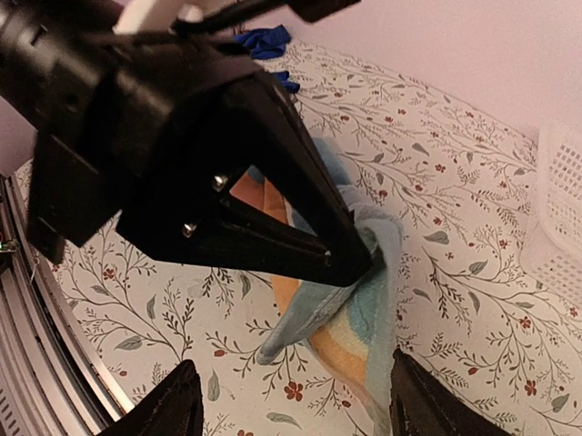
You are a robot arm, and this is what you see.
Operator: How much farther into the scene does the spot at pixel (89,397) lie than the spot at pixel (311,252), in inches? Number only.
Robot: 4.8
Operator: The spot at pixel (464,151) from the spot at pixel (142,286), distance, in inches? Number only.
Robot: 19.3
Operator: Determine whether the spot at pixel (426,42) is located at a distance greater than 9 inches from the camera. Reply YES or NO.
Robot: YES
